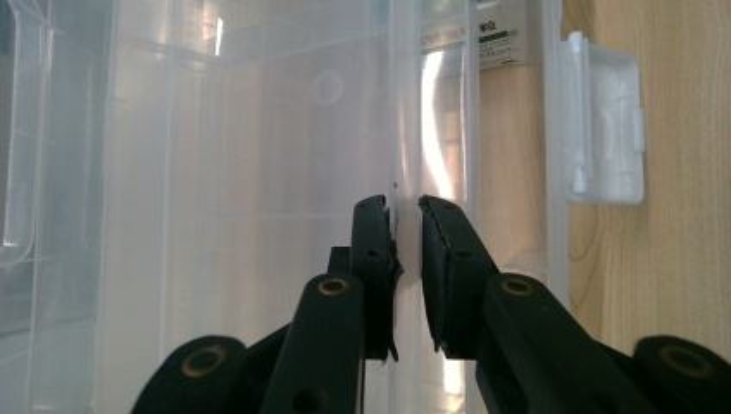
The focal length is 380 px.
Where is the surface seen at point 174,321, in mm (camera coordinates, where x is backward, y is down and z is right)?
(-216, 67, -111)

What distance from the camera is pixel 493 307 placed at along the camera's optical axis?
6.6 cm

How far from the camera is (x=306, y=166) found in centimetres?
20.1

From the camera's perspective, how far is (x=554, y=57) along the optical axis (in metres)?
0.144

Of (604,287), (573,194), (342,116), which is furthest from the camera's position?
(604,287)

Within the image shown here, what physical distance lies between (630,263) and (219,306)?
234mm

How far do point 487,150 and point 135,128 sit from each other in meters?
0.224

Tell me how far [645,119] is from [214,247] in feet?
0.843

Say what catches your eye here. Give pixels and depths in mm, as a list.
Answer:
- white latch (604, 130): 166 mm

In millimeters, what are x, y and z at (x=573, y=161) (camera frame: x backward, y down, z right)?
(-139, -17, 77)

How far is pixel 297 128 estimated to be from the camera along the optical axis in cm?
20.6

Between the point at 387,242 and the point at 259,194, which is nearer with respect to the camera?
the point at 387,242

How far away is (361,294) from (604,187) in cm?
14.8

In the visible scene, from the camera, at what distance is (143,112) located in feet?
0.752

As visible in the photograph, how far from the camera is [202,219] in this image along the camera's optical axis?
221 millimetres

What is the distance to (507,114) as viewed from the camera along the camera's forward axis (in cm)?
24.3

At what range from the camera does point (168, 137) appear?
227mm

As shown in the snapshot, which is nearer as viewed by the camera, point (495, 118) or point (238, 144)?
point (238, 144)
